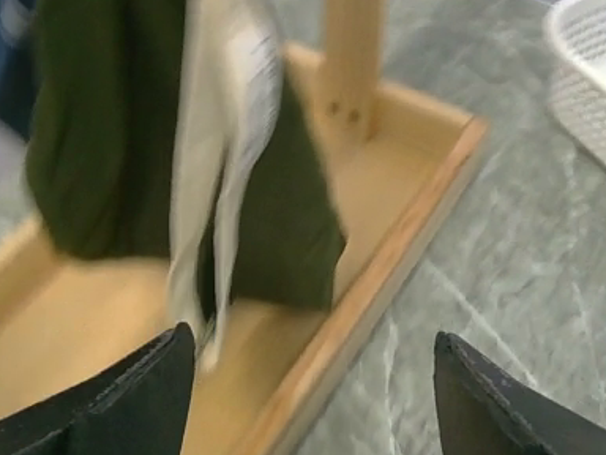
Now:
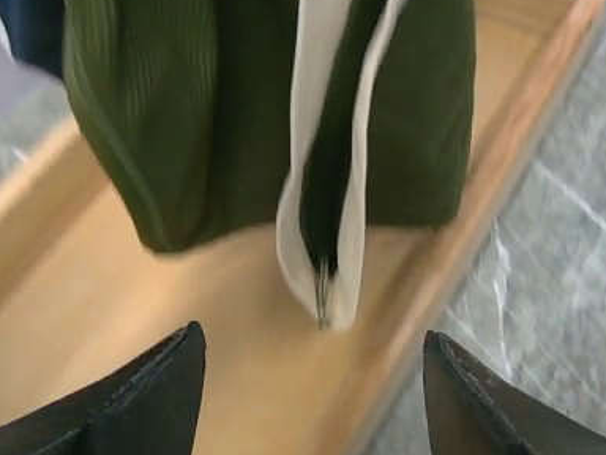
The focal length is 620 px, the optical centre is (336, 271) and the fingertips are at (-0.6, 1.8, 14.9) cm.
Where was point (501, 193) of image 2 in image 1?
[394, 282]
